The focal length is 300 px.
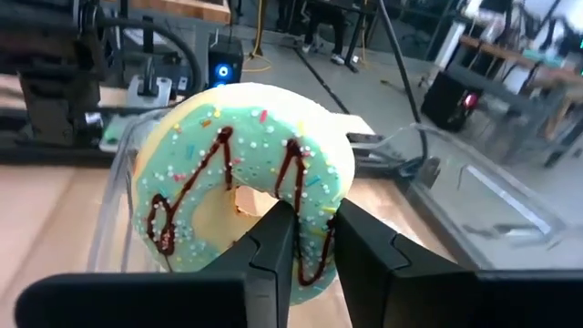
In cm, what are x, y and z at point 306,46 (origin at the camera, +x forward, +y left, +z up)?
(417.0, -23.0, 163.7)

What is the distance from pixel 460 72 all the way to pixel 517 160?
40.07 inches

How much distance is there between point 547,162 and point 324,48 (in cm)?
293.0

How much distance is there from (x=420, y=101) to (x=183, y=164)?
3.753 meters

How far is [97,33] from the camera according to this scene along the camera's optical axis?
234 mm

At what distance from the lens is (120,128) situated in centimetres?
30.0

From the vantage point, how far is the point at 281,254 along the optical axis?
0.066 meters

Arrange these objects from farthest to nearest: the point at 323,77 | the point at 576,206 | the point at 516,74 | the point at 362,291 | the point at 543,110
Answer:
the point at 323,77
the point at 516,74
the point at 543,110
the point at 576,206
the point at 362,291

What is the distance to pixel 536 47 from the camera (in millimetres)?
2758

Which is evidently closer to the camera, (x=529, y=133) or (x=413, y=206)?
(x=413, y=206)

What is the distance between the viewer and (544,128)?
2.537m

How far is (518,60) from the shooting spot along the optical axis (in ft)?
8.119

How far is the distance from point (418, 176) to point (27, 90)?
1.302ft

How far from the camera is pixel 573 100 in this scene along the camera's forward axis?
2396 mm

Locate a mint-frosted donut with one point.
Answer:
(241, 195)

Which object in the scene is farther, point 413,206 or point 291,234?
point 413,206

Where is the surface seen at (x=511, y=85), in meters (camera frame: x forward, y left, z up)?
(2.800, -2.117, 0.735)

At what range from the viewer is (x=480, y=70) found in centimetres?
302.4
